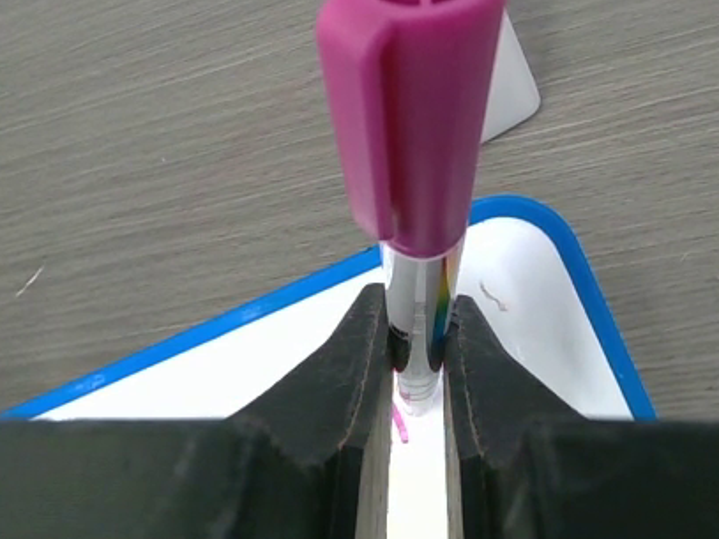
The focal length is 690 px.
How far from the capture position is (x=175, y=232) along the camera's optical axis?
407mm

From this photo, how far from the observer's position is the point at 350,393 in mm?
91

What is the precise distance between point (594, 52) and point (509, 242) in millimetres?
175

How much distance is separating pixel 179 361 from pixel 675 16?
0.888 feet

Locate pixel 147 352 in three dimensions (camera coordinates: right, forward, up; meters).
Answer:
(-0.066, 0.228, -0.026)

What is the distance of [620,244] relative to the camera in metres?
0.297

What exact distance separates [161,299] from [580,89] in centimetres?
25.1

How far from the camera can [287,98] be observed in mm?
399

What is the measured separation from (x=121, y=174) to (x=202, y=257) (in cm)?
9.0

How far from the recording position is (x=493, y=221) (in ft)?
0.665

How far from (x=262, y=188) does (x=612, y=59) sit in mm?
197

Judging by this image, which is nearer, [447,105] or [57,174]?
[447,105]

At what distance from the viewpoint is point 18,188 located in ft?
1.554

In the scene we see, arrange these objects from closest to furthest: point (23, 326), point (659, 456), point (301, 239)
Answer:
1. point (659, 456)
2. point (301, 239)
3. point (23, 326)

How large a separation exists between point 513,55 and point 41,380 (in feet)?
1.052

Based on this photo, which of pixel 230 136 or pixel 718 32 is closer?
pixel 718 32

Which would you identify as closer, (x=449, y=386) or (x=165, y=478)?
(x=165, y=478)

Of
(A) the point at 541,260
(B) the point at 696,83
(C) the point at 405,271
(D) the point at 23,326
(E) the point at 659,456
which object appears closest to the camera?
(E) the point at 659,456

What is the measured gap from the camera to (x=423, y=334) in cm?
11.8

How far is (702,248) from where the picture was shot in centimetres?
28.1

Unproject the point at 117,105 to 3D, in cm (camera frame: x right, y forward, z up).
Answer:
(-15.5, 45.7, 10.6)

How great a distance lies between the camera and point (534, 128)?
1.078 ft

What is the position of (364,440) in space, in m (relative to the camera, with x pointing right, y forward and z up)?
(0.001, 0.075, -0.018)
